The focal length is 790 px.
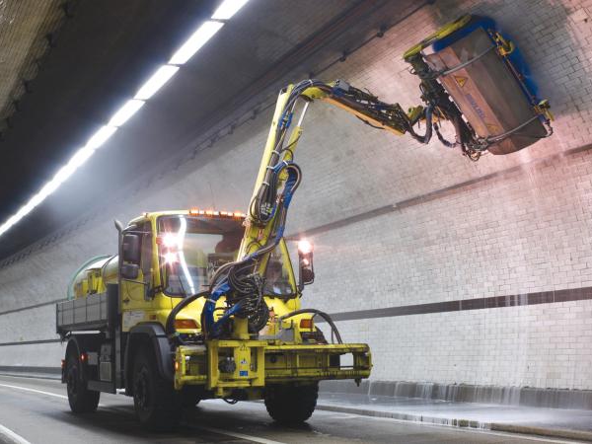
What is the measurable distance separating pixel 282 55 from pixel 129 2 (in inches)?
124

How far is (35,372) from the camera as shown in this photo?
35.2 metres

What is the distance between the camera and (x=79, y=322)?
42.3 feet

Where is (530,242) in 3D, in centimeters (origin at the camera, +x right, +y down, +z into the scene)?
(353, 30, 1213)

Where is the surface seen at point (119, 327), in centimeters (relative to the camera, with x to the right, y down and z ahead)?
(-253, 151, 1128)

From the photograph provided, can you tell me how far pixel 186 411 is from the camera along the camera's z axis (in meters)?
13.2

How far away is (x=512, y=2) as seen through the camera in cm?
1003

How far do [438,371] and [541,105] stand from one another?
544 centimetres

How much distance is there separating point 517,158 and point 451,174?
1.46m

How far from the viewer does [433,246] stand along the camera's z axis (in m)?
14.2

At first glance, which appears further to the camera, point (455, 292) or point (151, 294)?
point (455, 292)

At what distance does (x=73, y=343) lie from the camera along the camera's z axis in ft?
44.1

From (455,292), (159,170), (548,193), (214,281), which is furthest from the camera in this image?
(159,170)

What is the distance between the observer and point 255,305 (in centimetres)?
959

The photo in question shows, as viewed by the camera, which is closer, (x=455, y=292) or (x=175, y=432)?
(x=175, y=432)

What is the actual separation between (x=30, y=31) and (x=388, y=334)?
339 inches

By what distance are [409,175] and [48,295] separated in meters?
24.5

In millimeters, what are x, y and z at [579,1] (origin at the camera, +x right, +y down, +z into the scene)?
(3316, -2582, 9452)

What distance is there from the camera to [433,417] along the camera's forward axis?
10.6m

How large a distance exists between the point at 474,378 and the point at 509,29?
226 inches

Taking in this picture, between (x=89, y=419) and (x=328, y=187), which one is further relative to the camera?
(x=328, y=187)

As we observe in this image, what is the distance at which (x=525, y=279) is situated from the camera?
1231cm

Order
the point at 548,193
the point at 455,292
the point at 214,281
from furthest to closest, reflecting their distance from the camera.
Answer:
the point at 455,292, the point at 548,193, the point at 214,281
